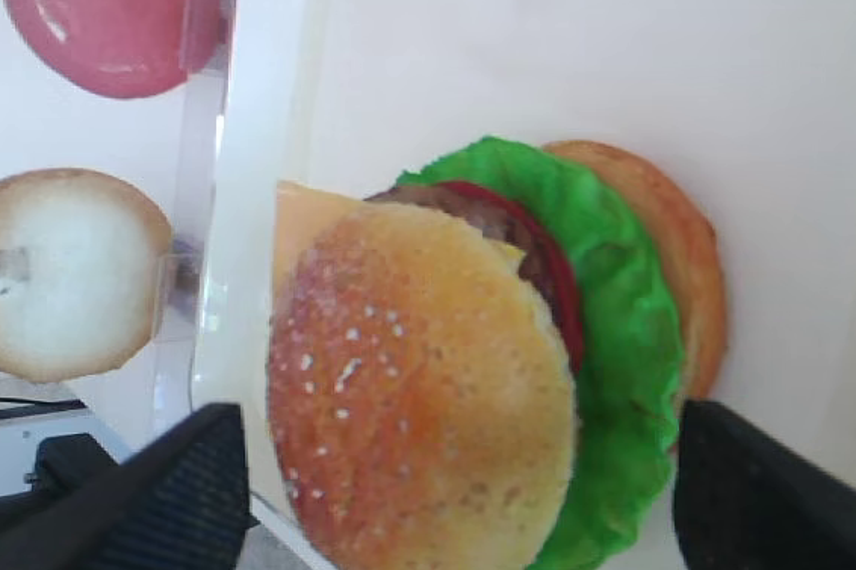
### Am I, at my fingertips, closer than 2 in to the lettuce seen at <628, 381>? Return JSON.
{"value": false}

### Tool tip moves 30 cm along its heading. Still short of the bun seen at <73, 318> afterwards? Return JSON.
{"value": false}

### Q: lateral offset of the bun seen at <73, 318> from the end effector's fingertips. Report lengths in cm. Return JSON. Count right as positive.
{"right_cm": -16.5}

